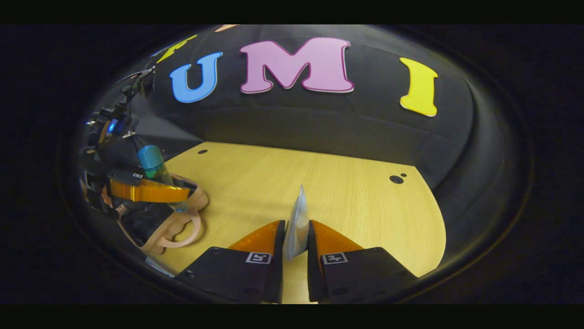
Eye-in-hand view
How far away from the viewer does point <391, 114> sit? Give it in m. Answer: 0.330 m
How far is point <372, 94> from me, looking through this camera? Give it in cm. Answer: 30.5 cm
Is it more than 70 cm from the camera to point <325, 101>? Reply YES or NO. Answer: NO
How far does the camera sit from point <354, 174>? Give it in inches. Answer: 16.2 in
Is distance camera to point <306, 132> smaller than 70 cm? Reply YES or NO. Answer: YES
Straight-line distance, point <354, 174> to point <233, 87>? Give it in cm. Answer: 58.9 cm
